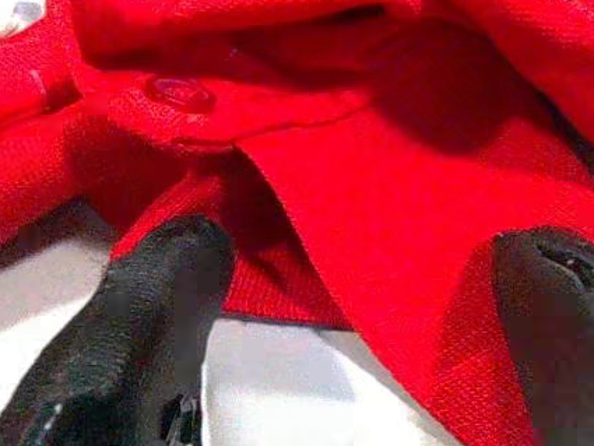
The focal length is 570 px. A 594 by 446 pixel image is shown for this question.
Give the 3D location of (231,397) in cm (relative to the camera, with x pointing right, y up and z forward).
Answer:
(-1.2, -3.1, 10.5)

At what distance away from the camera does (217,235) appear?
0.100 meters

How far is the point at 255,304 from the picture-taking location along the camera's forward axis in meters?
0.113

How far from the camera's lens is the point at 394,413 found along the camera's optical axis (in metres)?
0.100

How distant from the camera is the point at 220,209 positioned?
113mm

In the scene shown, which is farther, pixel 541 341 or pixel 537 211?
pixel 537 211

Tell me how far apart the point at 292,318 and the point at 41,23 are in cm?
9.7

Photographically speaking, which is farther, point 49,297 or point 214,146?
point 49,297

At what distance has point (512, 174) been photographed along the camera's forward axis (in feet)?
0.365

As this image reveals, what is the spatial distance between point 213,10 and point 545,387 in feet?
0.235

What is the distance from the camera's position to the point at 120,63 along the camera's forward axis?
8.8cm

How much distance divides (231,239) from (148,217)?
0.061 feet

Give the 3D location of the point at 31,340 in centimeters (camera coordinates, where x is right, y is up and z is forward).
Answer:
(-5.3, -2.3, 11.6)

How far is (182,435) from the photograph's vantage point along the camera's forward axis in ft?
0.275

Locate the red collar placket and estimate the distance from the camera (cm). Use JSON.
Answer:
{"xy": [337, 220], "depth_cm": 10.3}

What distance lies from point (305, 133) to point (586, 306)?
0.181 ft

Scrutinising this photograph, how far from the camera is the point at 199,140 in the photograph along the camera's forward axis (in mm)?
88
